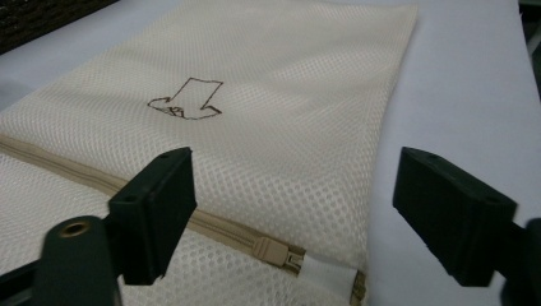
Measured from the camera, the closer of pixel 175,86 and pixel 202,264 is pixel 202,264.
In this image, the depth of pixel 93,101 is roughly 22.0 centimetres.
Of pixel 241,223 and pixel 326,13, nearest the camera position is pixel 241,223.
